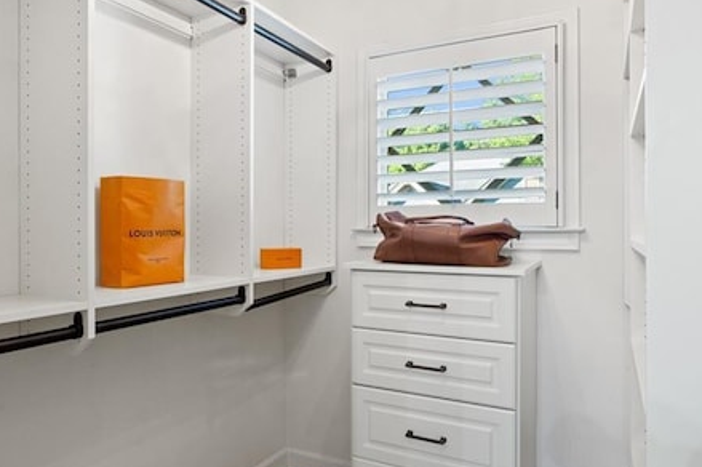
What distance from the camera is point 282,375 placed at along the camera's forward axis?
8.46 feet

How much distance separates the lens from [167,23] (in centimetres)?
186

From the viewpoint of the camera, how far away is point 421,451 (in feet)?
6.03

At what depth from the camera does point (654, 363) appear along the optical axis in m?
0.68

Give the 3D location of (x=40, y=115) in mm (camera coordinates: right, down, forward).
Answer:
(-836, -317, 1341)

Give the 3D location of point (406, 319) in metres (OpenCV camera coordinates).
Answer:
(0.21, 0.32, 1.87)

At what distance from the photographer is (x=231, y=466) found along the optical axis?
86.6 inches

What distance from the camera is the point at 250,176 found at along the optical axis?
1.85 metres

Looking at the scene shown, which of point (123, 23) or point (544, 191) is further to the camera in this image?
point (544, 191)

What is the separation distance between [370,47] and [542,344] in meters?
1.55

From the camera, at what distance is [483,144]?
213 cm

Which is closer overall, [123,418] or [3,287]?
[3,287]

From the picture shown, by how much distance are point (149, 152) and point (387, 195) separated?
106cm

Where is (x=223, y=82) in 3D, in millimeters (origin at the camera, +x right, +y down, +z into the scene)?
(-488, -577, 1898)

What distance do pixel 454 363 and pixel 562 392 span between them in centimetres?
57

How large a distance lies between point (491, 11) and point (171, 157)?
4.80 ft

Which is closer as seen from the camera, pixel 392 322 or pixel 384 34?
pixel 392 322

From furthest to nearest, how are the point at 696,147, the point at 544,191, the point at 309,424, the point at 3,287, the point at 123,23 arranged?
the point at 309,424 → the point at 544,191 → the point at 123,23 → the point at 3,287 → the point at 696,147

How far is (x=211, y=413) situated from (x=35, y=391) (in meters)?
0.79

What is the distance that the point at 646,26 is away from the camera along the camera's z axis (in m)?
0.69

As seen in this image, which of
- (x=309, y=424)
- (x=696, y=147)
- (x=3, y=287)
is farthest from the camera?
(x=309, y=424)

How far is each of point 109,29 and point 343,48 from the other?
44.7 inches

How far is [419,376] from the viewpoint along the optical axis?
72.5 inches
